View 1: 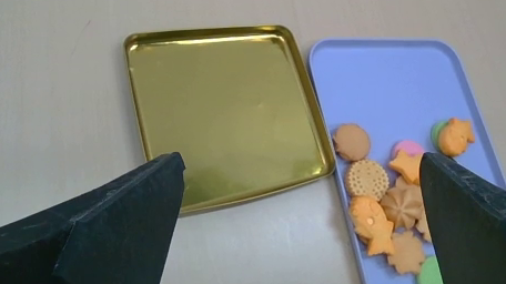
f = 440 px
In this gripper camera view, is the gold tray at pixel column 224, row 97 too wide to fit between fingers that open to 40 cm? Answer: No.
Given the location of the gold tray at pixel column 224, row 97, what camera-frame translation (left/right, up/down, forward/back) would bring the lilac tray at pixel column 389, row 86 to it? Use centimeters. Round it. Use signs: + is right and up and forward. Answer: -18, -2, -9
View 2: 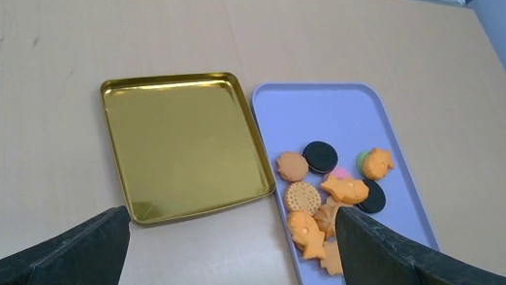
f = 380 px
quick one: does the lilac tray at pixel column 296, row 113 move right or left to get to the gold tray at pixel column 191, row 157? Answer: left
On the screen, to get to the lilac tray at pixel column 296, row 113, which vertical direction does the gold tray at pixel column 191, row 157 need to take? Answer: up
